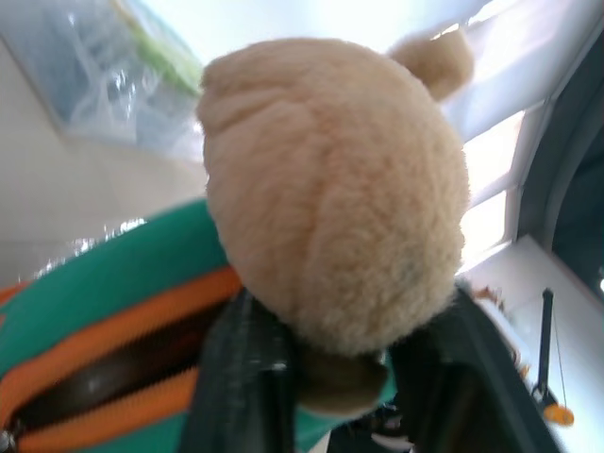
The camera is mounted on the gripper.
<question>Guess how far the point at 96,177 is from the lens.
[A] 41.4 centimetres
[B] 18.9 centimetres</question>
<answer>A</answer>
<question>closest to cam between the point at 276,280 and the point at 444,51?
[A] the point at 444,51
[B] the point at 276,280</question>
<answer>B</answer>
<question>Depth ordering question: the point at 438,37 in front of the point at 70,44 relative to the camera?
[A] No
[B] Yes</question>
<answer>B</answer>
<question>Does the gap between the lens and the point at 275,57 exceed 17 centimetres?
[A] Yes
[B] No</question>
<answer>B</answer>
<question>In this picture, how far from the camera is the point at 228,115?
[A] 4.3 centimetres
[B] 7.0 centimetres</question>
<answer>B</answer>
